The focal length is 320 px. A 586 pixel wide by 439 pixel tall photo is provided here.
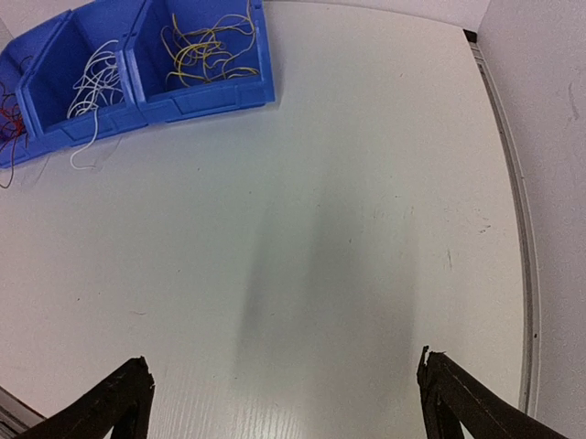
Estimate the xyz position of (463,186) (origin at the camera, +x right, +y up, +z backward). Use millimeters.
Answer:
(197, 38, -312)

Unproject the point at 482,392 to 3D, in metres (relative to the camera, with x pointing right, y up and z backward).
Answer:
(0.051, -0.045, -0.063)

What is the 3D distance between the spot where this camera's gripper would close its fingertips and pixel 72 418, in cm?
6.5

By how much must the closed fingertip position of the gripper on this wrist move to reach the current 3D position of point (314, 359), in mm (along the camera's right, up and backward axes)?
(24, -67, -155)

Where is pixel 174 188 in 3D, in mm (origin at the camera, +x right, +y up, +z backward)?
(-121, 34, -323)

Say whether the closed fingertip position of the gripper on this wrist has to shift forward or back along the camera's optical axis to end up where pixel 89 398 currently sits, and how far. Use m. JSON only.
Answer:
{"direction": "back", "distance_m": 0.030}

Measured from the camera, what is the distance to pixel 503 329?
0.807ft

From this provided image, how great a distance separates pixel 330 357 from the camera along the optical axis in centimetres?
24.9

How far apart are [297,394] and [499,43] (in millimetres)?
573

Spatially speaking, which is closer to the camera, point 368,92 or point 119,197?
point 119,197

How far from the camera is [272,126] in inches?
13.88

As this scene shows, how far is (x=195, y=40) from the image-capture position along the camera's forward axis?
0.429 metres

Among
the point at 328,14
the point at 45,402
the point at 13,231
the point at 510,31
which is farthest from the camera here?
the point at 328,14

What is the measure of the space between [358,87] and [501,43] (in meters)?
0.283

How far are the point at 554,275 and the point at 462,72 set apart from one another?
12.56 inches

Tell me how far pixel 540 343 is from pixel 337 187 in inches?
11.17

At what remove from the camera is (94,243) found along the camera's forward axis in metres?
0.300

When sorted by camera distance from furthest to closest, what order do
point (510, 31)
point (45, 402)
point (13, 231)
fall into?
1. point (510, 31)
2. point (13, 231)
3. point (45, 402)

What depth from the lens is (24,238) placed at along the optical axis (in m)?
0.307

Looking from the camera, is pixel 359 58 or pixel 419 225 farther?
pixel 359 58

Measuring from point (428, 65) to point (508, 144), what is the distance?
166 mm

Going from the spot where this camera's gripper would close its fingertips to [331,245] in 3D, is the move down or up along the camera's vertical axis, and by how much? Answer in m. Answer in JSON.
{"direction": "up", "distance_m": 0.028}

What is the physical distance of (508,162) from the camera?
33.2cm

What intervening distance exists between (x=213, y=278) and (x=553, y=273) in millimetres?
359

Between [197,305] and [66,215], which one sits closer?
[197,305]

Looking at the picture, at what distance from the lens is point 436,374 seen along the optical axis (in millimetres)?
82

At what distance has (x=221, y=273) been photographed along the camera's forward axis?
0.283 metres
